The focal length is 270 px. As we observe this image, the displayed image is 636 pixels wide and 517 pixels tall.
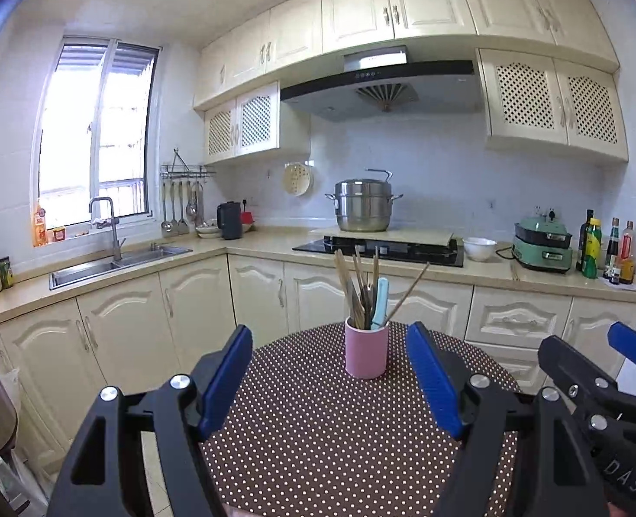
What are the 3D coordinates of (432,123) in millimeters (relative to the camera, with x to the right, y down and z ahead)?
(632, -755, 1252)

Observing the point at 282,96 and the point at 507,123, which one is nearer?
the point at 507,123

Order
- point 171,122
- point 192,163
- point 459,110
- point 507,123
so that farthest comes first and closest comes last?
1. point 192,163
2. point 171,122
3. point 459,110
4. point 507,123

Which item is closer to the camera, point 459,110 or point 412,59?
point 412,59

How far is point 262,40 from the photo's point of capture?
1.190 m

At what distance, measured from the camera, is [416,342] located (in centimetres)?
10.6

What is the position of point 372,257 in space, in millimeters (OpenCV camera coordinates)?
(222, -5, 1075)

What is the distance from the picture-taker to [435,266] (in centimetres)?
91.9

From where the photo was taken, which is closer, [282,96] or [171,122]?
[282,96]

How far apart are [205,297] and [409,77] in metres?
1.424

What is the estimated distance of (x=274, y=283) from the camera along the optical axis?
1299mm

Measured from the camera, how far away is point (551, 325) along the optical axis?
663 mm

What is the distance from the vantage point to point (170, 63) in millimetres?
1333

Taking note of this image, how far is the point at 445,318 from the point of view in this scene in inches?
35.06

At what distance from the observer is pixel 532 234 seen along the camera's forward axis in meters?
0.785

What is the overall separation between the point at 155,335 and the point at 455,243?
1.471 m

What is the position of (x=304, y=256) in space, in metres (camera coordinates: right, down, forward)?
(-0.058, -0.010, 1.159)

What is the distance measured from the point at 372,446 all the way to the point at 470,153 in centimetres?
141.7

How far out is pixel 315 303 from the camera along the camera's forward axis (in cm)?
119.2

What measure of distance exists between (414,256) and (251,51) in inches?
59.95

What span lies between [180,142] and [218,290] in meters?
1.125

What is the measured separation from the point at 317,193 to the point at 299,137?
15.53 inches

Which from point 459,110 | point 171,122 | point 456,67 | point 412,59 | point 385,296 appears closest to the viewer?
point 385,296
